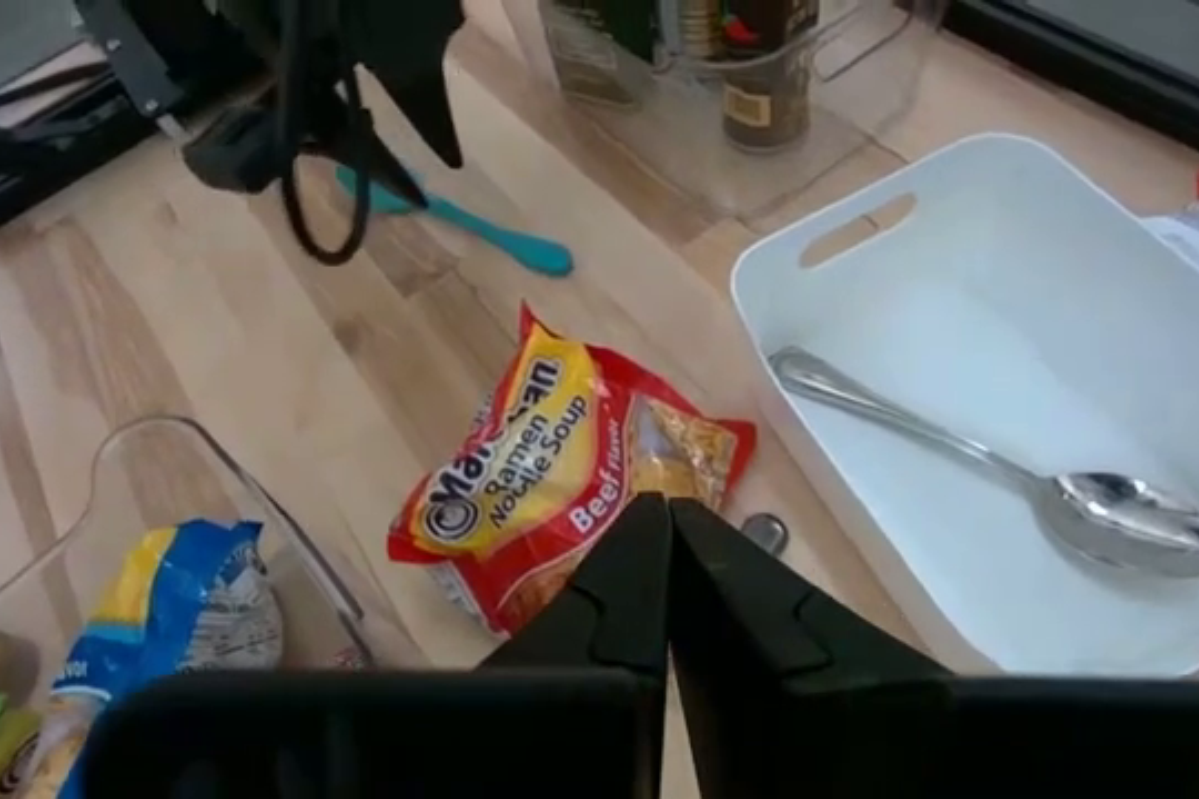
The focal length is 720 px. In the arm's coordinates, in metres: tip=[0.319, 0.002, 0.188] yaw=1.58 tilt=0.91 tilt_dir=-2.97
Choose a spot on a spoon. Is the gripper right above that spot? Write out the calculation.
Spoon: pixel (1002, 462)
Spot straight below the gripper: (737, 710)
Error right in the image ≈ 0.119 m
Error up in the image ≈ 0.092 m
Image right, in the arm's axes = (cos(yaw), sin(yaw)) = (cos(1.58), sin(1.58)) = (-0.009, 1.000)
Image up, in the arm's axes = (-sin(yaw), cos(yaw)) = (-1.000, -0.009)
Move = error right × image right + error up × image up = 0.119 × (-0.009, 1.000) + 0.092 × (-1.000, -0.009) = (-0.093, 0.118) m
Goal = tip + move = (0.319, 0.002) + (-0.093, 0.118) = (0.226, 0.120) m
Length of the move = √((-0.093)² + 0.118²) = 0.150 m
Lined up (within 0.02 m)? 0.150 ≥ 0.02, so no
